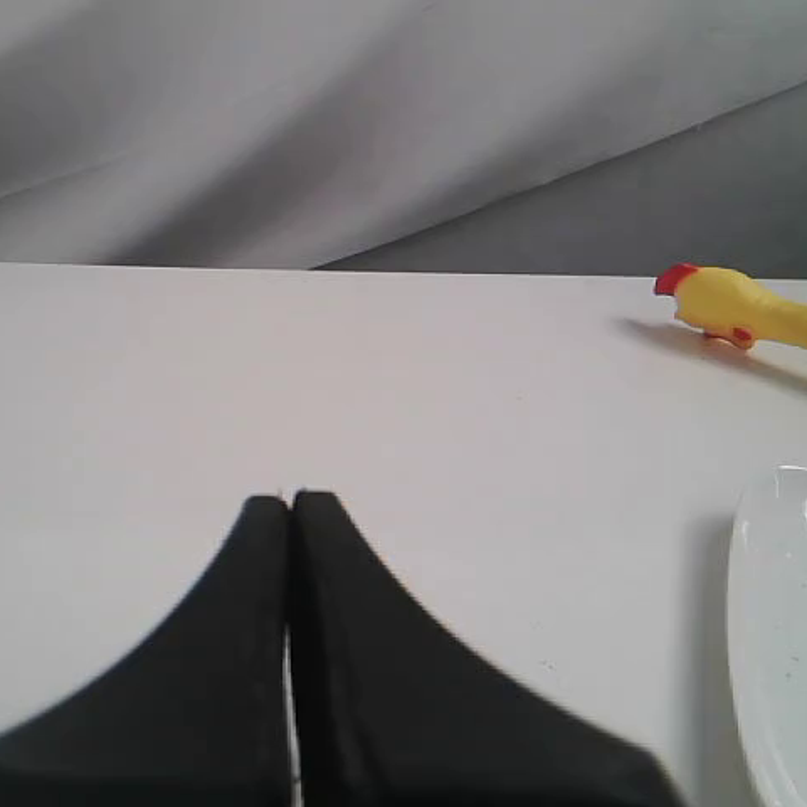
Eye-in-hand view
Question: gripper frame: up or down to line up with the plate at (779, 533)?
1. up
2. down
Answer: 2

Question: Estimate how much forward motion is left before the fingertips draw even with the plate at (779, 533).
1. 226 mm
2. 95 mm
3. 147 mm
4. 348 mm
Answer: 1

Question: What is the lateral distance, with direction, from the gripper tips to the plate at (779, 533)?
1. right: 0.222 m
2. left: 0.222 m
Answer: 1

